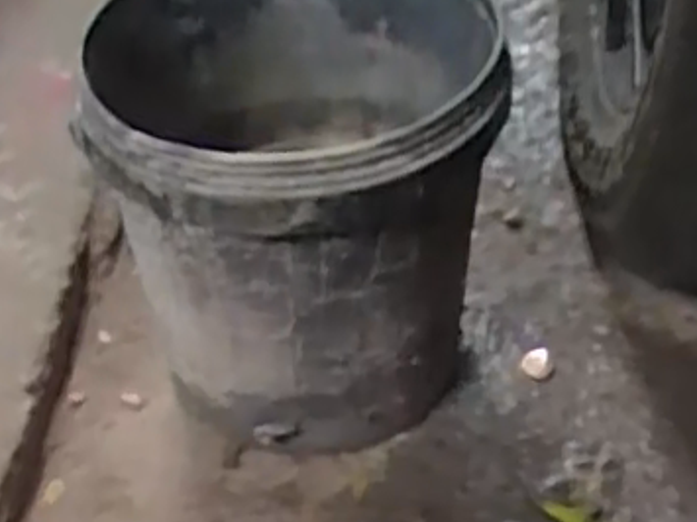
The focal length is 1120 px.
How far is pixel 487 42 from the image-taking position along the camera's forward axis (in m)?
0.87

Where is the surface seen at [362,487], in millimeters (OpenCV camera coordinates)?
(11, 179, 877)

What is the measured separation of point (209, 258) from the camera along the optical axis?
747 millimetres

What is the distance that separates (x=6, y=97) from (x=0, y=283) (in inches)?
11.04

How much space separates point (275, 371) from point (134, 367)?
196 mm

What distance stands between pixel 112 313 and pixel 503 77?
46.4cm

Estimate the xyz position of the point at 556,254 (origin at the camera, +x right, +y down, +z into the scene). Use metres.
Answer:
(0.194, -0.006, 1.057)

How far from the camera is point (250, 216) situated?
2.298ft

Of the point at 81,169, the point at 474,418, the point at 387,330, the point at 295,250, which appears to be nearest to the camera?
the point at 295,250

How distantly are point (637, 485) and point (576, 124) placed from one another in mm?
358

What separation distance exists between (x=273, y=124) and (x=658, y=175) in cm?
34.5

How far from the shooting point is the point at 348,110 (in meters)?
0.99

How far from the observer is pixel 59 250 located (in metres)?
1.04

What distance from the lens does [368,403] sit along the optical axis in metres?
0.84

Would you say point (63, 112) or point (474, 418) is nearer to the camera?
point (474, 418)

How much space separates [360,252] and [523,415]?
0.901 ft

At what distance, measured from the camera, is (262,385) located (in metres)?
0.83

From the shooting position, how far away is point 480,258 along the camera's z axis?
105.6 centimetres

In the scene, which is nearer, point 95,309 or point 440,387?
point 440,387

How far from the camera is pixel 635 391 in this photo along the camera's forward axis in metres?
0.96

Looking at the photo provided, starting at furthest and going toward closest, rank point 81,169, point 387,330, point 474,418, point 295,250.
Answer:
point 81,169
point 474,418
point 387,330
point 295,250

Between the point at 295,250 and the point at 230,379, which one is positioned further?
the point at 230,379

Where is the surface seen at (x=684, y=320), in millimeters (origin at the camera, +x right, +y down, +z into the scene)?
(300, 54, 1015)
